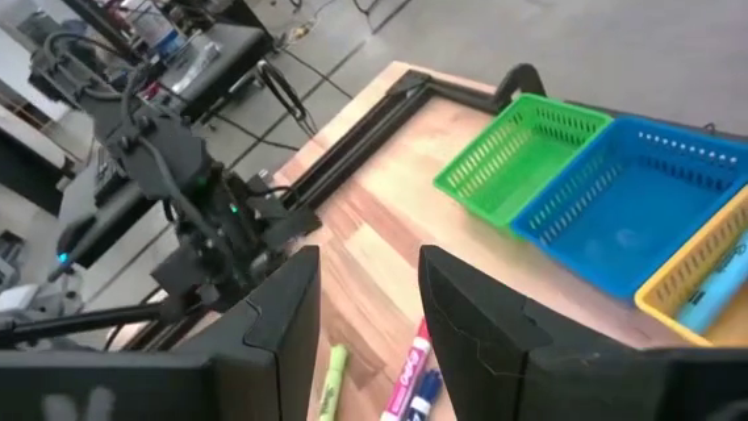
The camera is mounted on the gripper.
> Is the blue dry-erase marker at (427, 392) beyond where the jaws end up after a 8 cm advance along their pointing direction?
yes
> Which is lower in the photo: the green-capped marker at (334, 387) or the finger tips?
the green-capped marker at (334, 387)
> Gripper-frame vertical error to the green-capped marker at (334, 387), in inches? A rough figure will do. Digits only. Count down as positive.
12
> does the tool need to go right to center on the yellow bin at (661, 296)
yes
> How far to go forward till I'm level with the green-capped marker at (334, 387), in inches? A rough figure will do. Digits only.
10
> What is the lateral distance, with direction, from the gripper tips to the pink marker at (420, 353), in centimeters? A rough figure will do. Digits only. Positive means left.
-8
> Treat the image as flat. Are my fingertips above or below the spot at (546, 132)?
below
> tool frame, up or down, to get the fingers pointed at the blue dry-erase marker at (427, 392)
down
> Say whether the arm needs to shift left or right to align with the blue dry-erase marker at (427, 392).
right
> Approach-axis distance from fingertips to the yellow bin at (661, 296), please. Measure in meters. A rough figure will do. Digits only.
0.16
